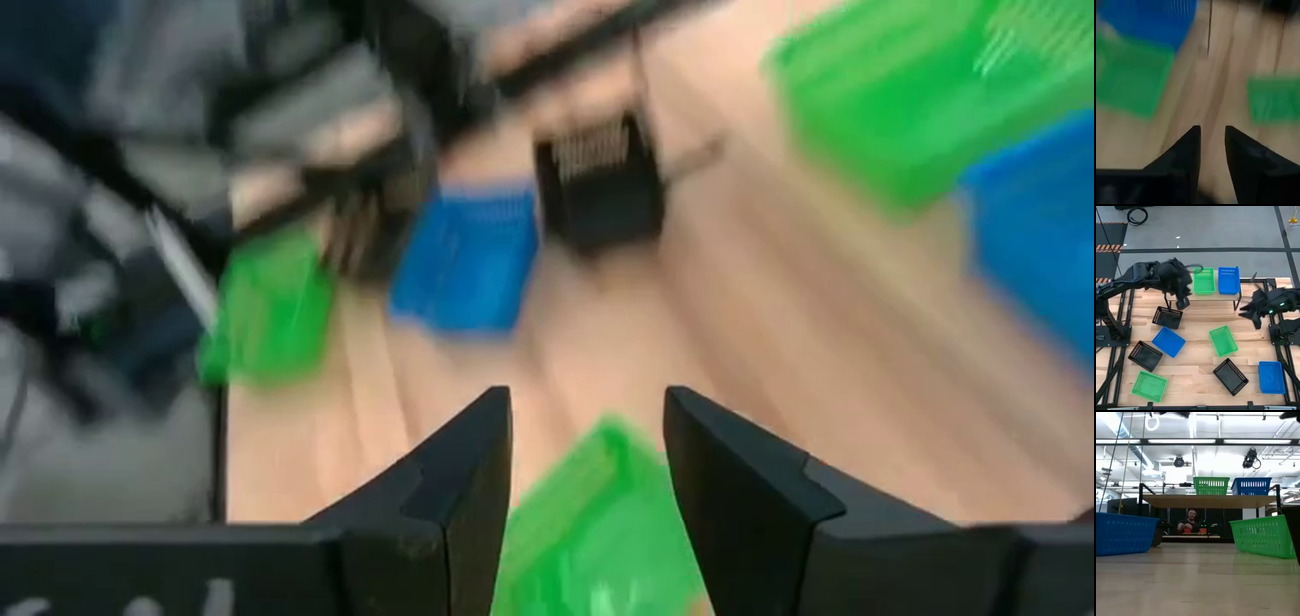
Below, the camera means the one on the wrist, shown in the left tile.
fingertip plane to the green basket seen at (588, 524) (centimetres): 22.6
